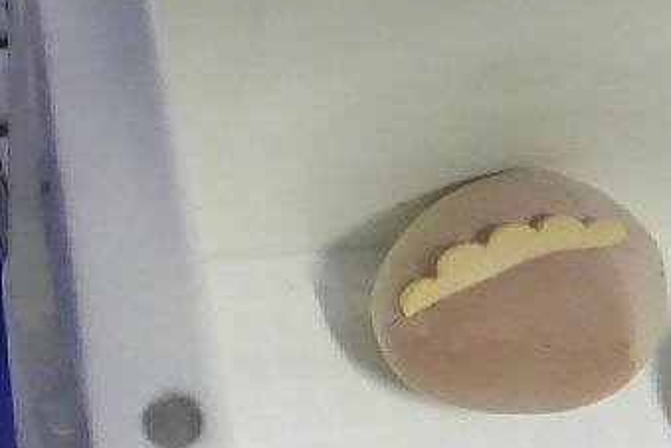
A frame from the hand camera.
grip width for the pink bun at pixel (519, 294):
0.092 m
